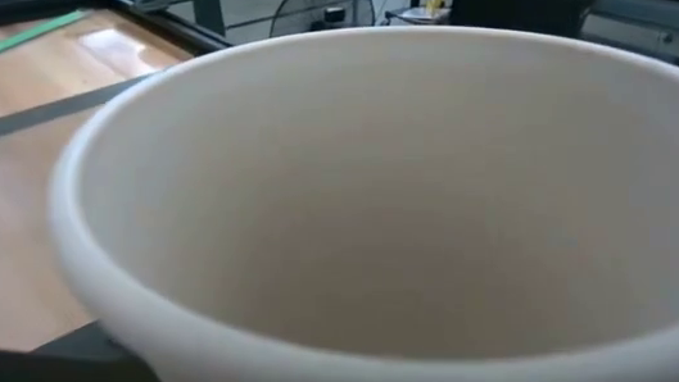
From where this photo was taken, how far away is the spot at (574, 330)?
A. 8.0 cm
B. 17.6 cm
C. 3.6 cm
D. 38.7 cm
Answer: A
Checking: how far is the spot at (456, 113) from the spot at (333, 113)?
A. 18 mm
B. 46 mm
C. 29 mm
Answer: C
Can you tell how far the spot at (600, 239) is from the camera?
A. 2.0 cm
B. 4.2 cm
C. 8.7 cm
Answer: C
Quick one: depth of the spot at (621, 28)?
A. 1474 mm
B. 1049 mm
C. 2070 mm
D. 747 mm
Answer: C
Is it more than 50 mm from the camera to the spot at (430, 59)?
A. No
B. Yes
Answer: B
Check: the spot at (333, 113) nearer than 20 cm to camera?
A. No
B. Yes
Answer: B
